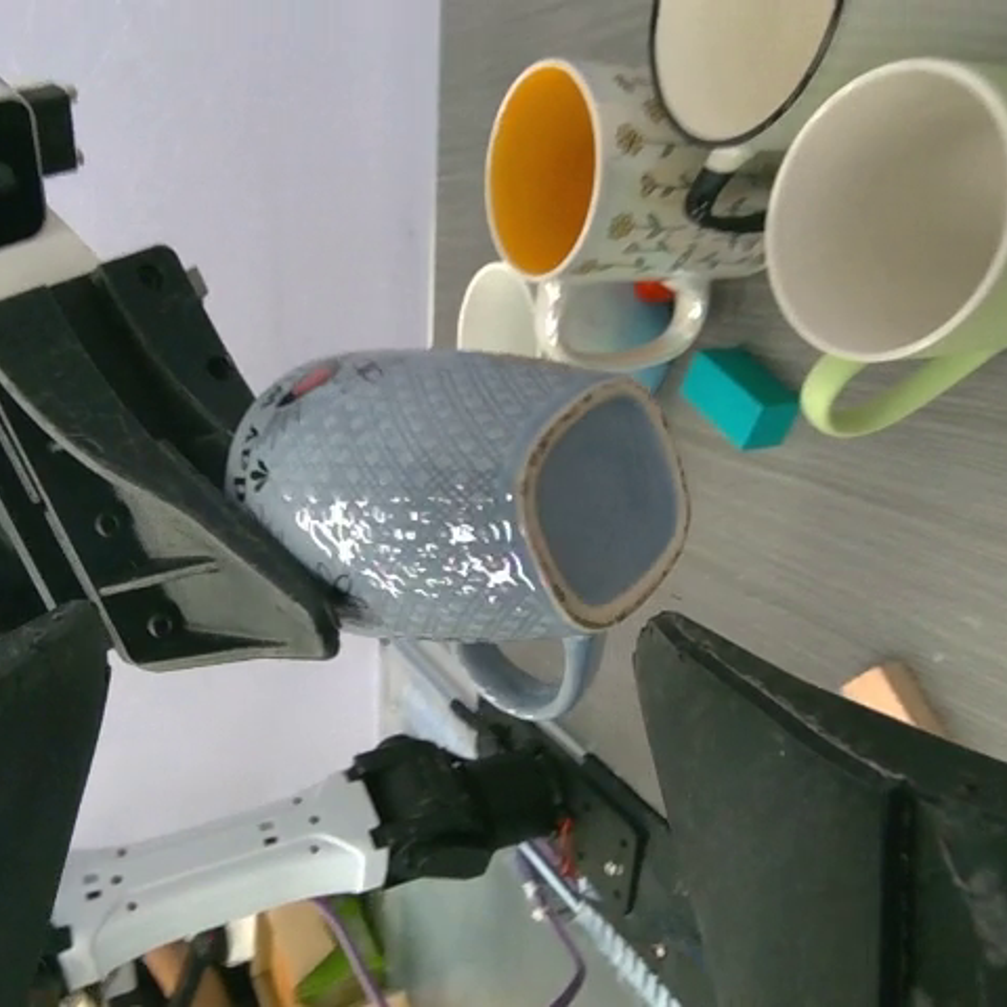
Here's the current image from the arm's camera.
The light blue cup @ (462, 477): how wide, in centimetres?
Around 6.2 cm across.
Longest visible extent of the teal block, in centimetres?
5.5 cm.
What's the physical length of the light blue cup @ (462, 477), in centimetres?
Roughly 9.4 cm at its longest.
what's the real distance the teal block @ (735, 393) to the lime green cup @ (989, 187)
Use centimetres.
Looks like 12.6 cm.
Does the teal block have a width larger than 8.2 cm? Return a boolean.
false
